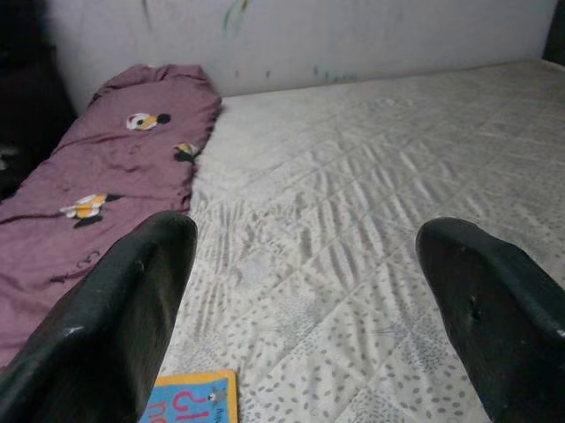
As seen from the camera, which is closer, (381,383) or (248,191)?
(381,383)

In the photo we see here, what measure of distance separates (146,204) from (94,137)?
0.46 meters

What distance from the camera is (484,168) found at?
774mm

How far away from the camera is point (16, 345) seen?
1.641ft

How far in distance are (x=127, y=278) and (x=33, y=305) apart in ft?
2.05

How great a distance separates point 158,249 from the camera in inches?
3.03

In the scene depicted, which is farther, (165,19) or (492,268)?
(165,19)

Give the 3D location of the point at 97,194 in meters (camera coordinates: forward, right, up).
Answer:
(0.831, -0.434, 0.043)

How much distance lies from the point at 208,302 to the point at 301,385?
196 mm

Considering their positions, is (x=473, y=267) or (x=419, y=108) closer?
(x=473, y=267)

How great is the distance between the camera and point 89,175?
910 mm

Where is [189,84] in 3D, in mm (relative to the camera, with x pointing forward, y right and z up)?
(1242, -332, 445)

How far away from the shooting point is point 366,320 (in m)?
0.49

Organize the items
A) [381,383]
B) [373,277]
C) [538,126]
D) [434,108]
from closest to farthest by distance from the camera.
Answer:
[381,383]
[373,277]
[538,126]
[434,108]

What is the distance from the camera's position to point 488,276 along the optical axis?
0.07 meters

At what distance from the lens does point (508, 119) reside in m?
0.96

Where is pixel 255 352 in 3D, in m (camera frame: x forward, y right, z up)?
(0.473, -0.039, -0.183)

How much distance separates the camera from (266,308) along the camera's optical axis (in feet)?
1.73

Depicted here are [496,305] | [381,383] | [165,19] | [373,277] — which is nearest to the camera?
[496,305]

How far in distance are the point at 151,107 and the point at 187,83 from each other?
0.511ft

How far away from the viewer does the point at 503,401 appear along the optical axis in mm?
69

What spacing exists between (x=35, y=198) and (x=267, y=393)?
2.469 ft

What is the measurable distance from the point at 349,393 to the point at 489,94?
1.07m
